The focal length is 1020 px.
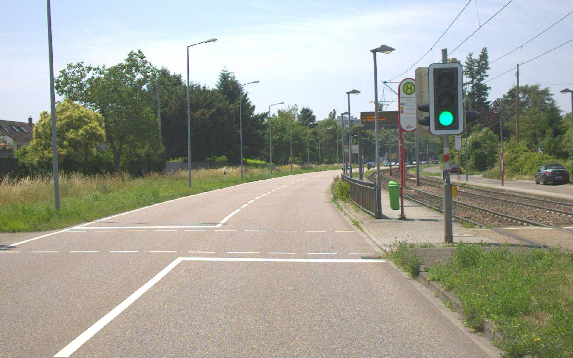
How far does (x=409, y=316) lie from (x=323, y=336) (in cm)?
157

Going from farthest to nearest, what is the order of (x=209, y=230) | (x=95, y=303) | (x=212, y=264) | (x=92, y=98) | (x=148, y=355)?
(x=92, y=98), (x=209, y=230), (x=212, y=264), (x=95, y=303), (x=148, y=355)

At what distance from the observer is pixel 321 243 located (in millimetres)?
20005

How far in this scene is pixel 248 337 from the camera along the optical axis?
355 inches

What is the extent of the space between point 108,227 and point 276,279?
39.2 feet

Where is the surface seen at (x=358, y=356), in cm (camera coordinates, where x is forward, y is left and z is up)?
(820, -59, -144)

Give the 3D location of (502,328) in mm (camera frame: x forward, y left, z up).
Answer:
(9100, -1939, -1352)

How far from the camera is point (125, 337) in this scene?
29.2ft

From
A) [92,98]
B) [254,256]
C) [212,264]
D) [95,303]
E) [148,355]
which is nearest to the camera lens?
[148,355]

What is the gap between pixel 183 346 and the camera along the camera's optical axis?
8.57 meters

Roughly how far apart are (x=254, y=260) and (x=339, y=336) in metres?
7.34

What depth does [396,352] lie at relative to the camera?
27.1ft

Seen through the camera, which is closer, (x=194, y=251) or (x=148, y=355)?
(x=148, y=355)

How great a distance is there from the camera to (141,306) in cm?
1092

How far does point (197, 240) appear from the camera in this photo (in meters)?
20.4

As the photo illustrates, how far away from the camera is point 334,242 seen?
66.9 ft

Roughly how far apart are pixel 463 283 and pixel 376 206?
710 inches

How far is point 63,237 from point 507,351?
1479 cm

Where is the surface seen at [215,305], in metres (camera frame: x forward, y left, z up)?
(11.03, 0.74, -1.39)

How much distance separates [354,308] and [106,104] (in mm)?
66750

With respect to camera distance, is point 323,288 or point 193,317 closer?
point 193,317

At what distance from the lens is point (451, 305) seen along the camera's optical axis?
1128cm

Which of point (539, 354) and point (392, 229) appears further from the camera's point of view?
point (392, 229)
